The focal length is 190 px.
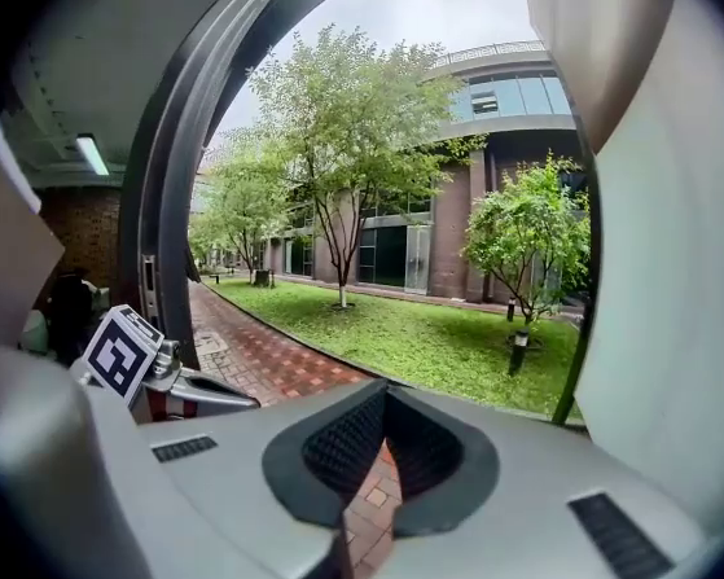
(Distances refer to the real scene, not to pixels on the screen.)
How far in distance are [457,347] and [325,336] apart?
2.02 meters

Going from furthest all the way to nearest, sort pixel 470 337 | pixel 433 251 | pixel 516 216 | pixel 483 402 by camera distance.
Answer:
pixel 433 251
pixel 470 337
pixel 516 216
pixel 483 402

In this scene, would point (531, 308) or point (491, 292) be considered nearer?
point (531, 308)

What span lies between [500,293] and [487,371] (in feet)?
13.99

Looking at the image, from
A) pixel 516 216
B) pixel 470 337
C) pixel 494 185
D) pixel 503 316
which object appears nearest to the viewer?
pixel 516 216

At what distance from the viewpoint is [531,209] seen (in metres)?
1.68

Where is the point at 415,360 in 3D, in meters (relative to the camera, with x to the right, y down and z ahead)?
(0.642, 0.886, 2.252)

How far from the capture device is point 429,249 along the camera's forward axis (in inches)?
257.86

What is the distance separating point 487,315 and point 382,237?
5.13 meters

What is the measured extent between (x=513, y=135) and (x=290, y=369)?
8081 mm

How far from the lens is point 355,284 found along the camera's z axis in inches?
347.01

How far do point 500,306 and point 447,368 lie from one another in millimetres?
4165

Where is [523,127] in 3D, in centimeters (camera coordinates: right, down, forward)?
(471.5, -485.8, 347.7)

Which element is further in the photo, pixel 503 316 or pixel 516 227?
pixel 503 316

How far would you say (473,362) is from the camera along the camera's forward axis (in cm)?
208.4

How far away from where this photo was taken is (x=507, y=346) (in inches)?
93.52

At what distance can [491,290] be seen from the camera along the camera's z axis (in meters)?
5.17

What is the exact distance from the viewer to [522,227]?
1966 mm

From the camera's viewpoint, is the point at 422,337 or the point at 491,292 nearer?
the point at 422,337

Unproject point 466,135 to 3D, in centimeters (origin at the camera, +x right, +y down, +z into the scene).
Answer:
(330.3, -502.8, 465.5)

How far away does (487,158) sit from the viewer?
15.302 feet

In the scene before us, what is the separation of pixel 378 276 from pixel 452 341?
5.53 metres

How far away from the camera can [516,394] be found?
1.37 meters
